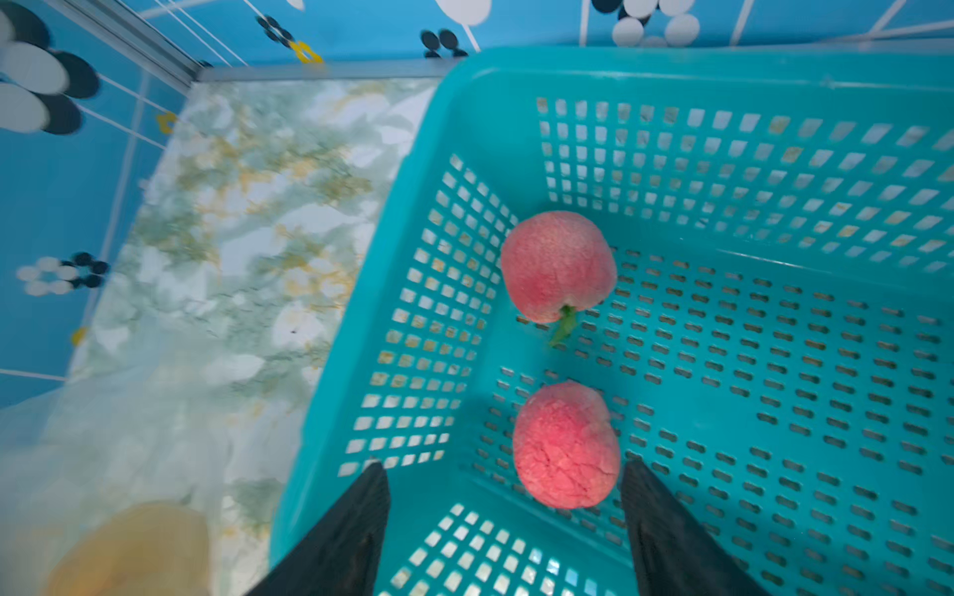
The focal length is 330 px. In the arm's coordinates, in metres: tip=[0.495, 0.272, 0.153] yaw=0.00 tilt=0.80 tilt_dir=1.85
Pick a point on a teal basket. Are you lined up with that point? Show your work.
Teal basket: pixel (756, 172)
Where the gripper would land if lowered vertically: (539, 448)
Error right in the image ~ 0.113 m
Error up in the image ~ 0.124 m
Image right, in the arm's axes = (cos(yaw), sin(yaw)) = (cos(0.00), sin(0.00)) = (1.000, 0.000)
Image up, in the arm's axes = (-sin(yaw), cos(yaw)) = (0.000, 1.000)
Move = error right * image right + error up * image up = 0.113 * (1.000, 0.000) + 0.124 * (0.000, 1.000) = (0.113, 0.124) m
New position = tip + move = (0.495, 0.272) + (0.113, 0.124) = (0.608, 0.396) m
Distance to move = sqrt(0.113**2 + 0.124**2) = 0.168 m
Lined up (within 0.02 m)? 0.168 >= 0.02, so no
